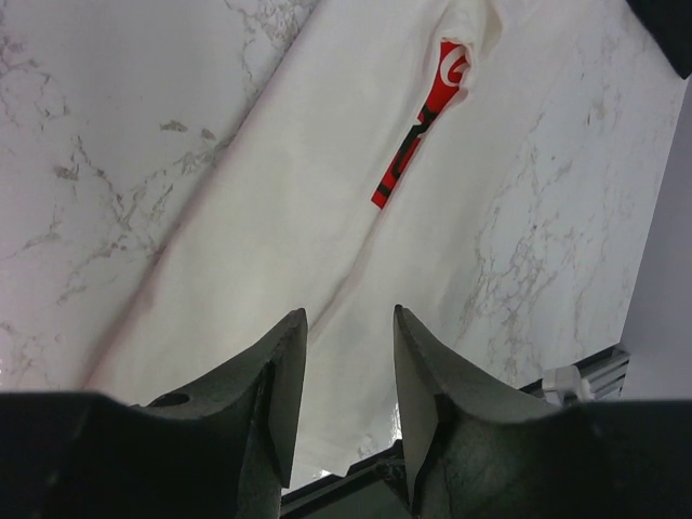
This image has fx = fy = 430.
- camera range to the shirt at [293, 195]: 305 mm.
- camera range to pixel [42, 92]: 210 mm.
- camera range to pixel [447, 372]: 87 mm.
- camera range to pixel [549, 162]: 483 mm.
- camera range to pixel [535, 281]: 533 mm.
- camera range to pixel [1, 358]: 228 mm.
